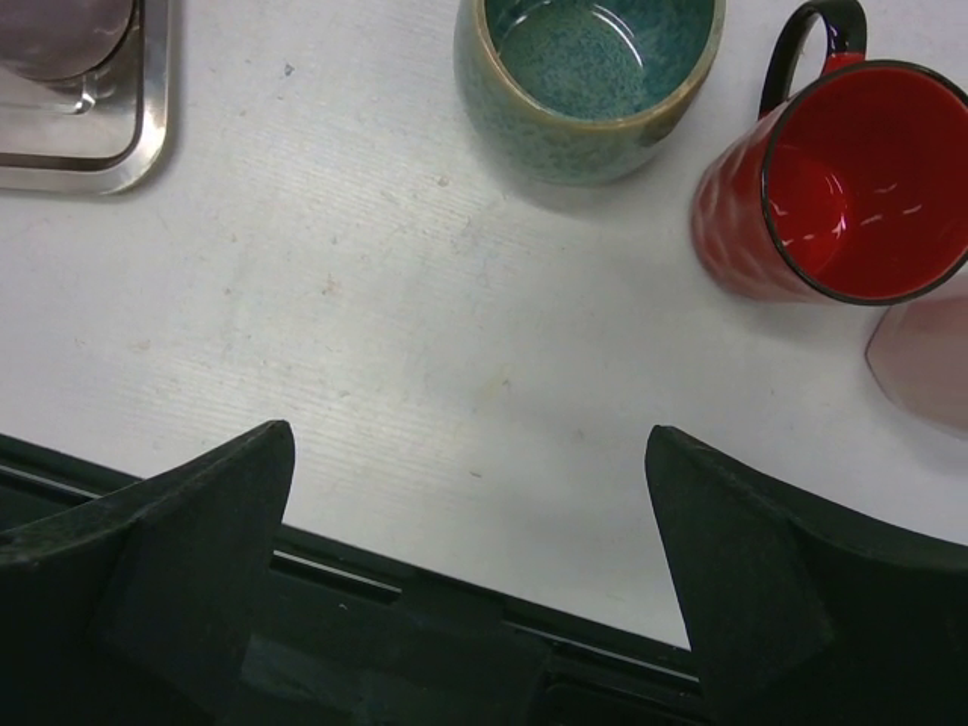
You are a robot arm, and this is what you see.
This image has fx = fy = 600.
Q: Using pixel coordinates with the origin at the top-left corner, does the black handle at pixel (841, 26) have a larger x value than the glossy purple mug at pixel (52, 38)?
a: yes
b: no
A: a
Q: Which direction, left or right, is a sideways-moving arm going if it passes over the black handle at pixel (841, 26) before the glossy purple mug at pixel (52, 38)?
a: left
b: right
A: a
